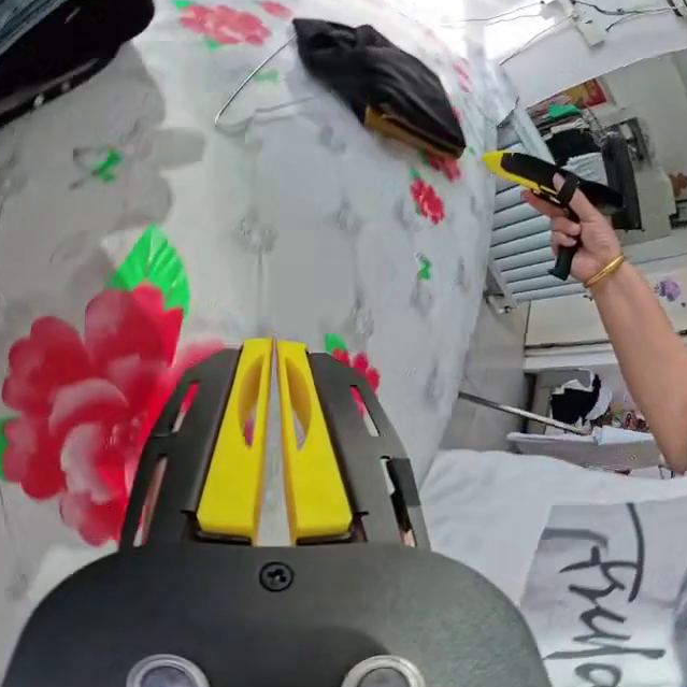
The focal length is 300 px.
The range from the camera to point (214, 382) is 9.1 cm.
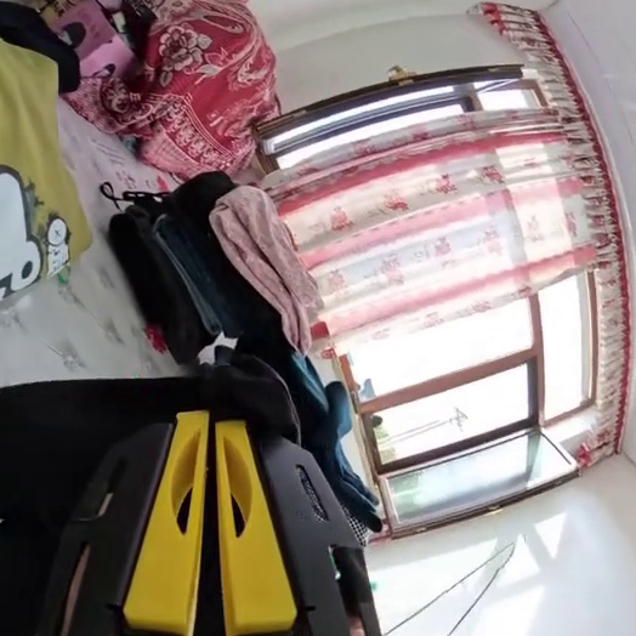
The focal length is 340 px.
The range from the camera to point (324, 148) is 202.9 cm.
